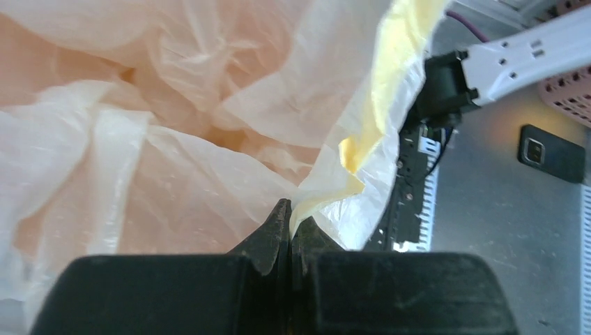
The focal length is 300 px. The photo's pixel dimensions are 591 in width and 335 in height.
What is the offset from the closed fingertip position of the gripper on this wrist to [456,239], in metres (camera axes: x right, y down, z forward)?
(0.269, 0.098, 0.347)

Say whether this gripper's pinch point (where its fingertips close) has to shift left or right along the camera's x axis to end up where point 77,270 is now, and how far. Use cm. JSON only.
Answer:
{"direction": "left", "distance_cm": 2.1}

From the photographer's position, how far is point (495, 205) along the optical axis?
0.526 m

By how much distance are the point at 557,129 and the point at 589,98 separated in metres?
0.081

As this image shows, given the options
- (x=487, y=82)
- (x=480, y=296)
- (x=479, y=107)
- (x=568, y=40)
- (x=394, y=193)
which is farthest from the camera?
(x=394, y=193)

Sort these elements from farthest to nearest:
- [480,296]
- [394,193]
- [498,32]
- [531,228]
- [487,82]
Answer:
[498,32]
[531,228]
[394,193]
[487,82]
[480,296]

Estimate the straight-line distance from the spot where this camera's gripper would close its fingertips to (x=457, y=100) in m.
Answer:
0.295

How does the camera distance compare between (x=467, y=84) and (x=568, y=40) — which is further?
(x=467, y=84)

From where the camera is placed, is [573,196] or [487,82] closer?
[487,82]

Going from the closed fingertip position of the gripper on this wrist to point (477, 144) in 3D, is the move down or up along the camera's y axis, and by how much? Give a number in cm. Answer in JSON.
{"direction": "up", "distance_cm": 6.3}

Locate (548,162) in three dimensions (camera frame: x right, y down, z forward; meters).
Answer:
(0.482, -0.014, 0.566)

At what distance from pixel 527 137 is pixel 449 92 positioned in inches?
12.77

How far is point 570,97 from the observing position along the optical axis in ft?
1.759

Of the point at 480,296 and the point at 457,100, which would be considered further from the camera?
the point at 457,100

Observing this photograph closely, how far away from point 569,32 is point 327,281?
1.259 ft

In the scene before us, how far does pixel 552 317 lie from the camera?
53.0 centimetres

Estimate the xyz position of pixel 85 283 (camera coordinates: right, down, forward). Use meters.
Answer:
(-0.022, 0.012, 0.032)

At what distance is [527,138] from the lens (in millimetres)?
557

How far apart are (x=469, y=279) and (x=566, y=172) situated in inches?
29.28

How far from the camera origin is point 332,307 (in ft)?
0.101

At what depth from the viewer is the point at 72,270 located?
3.2 cm

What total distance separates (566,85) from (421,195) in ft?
1.123

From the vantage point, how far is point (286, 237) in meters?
0.095

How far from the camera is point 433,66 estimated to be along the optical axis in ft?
1.188

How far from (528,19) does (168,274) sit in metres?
0.826

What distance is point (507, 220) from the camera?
20.83 inches

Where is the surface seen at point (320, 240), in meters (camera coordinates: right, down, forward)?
(0.008, 0.022, 0.091)
